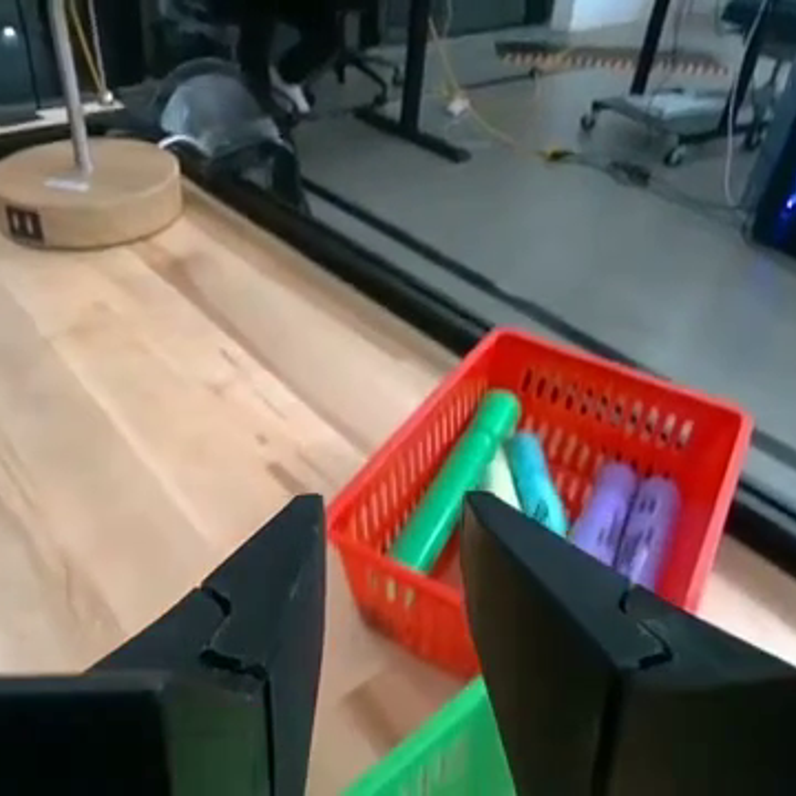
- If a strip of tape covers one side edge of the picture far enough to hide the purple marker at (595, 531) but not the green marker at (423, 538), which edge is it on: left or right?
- Right.
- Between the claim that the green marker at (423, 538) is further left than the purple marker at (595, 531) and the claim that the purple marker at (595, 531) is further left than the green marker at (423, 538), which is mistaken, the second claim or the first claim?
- The second claim.
